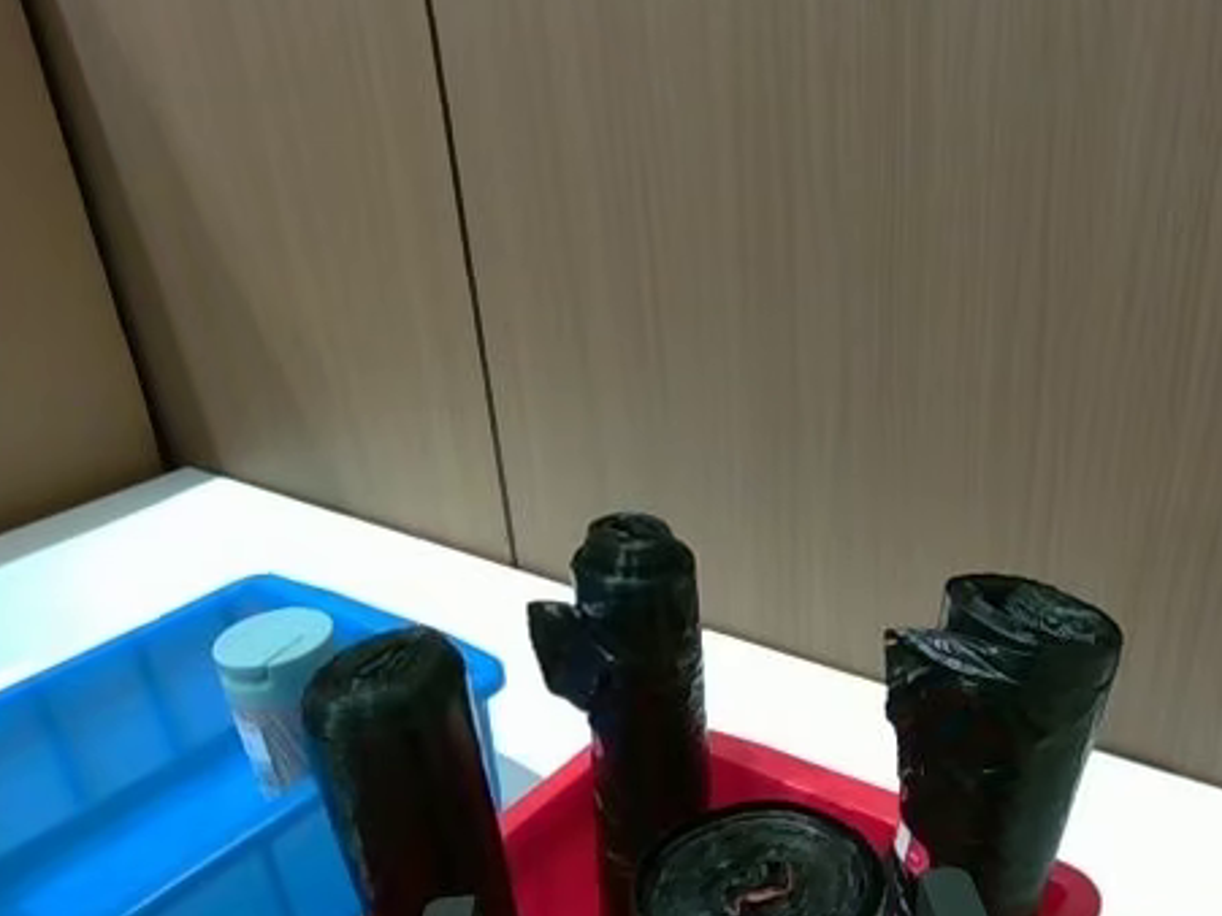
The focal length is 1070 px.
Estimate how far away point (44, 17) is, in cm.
73.5
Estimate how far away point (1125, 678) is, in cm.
45.5
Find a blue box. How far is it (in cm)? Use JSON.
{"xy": [63, 884], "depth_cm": 43.5}
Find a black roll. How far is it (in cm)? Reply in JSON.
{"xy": [388, 714], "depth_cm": 25.0}
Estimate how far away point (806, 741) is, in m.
0.500
